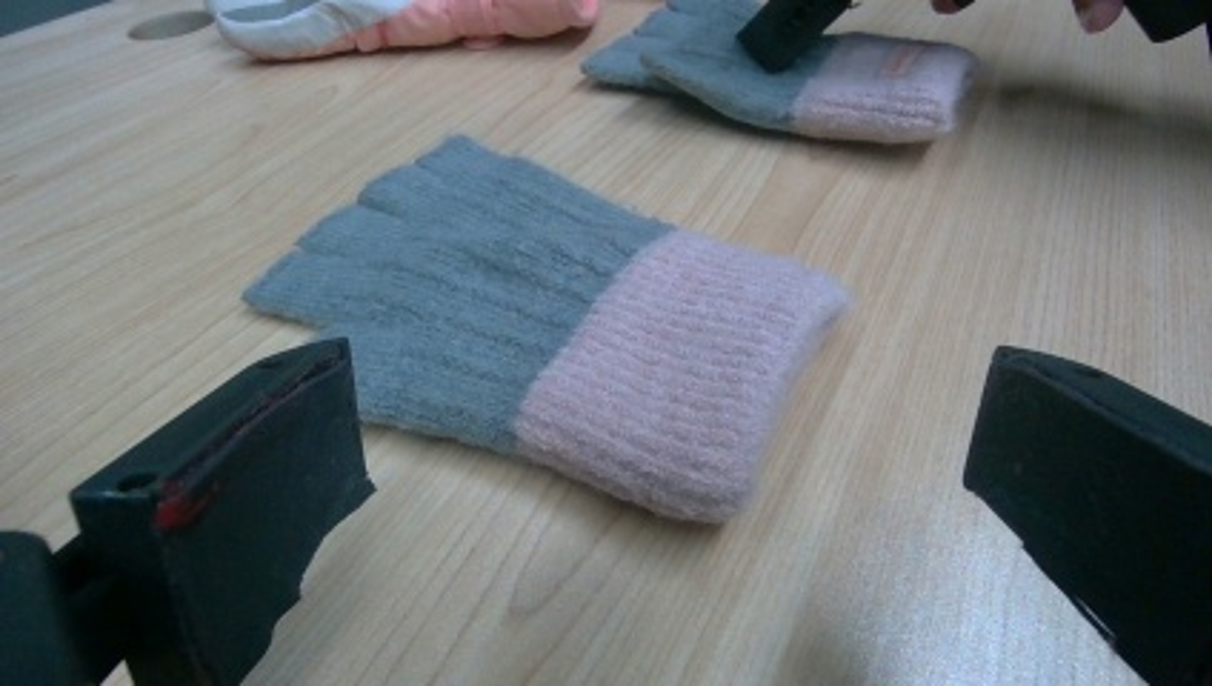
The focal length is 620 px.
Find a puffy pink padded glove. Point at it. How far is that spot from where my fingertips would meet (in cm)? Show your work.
Where the fingertips would meet: pixel (659, 384), depth ≈ 11.4 cm
Puffy pink padded glove: pixel (292, 30), depth ≈ 30.4 cm
Forward = object depth − fingertip depth = 30.4 − 11.4 = 19.0 cm
Right of the fingertips ≈ -16.4 cm
Down from the fingertips ≈ -16.2 cm
Total distance = √(forward² + right² + down²) = √(19.0² + (-16.4)² + (-16.2)²) = 29.9 cm
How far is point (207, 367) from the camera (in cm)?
17.0
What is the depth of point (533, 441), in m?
0.138
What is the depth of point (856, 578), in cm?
12.1
